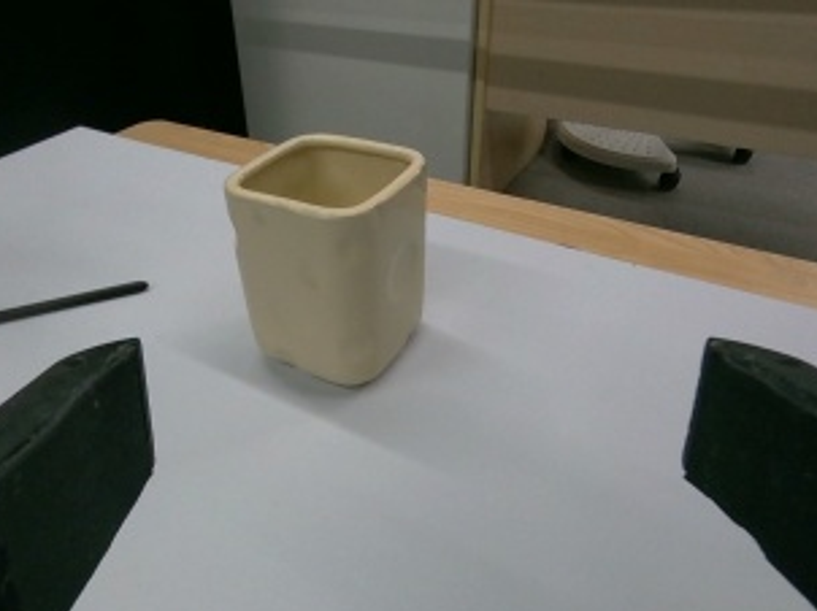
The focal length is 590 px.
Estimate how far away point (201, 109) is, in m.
1.657
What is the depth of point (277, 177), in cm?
30.7
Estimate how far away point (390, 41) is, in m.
1.477
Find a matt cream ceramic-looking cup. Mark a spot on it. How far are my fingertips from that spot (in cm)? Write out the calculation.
Where the fingertips would meet: pixel (410, 358), depth: about 11.2 cm
Matt cream ceramic-looking cup: pixel (328, 255), depth: about 25.7 cm
Ahead = object depth - fingertip depth = 25.7 - 11.2 = 14.5 cm
Right of the fingertips: about -2.4 cm
Down from the fingertips: about -3.6 cm
Total distance = sqrt(ahead^2 + right^2 + down^2) = sqrt(14.5^2 + (-2.4)^2 + (-3.6)^2) = 15.1 cm
